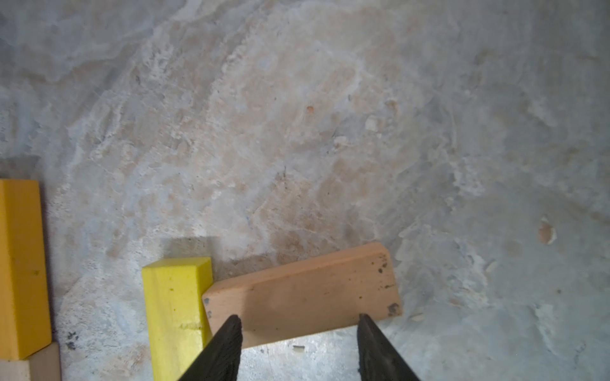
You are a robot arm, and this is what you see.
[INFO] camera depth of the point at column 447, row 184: 10.4 centimeters.
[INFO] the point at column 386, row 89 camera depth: 10.4 centimeters.
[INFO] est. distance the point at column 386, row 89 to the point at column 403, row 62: 1.4 centimeters.
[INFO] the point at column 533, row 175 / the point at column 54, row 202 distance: 25.7 centimeters.
